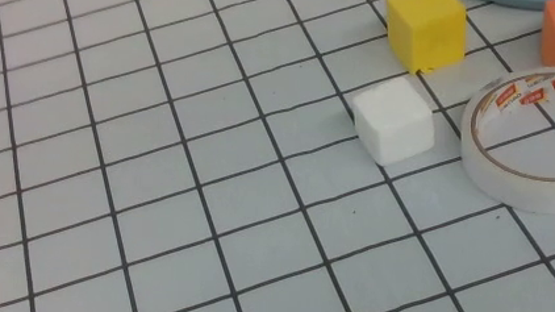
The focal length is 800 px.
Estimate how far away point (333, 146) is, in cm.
44.5
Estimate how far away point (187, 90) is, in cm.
49.1
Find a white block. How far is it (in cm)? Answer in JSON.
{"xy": [395, 127], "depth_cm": 41.1}
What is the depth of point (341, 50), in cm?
49.8
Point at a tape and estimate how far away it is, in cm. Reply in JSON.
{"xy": [538, 194], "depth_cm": 38.8}
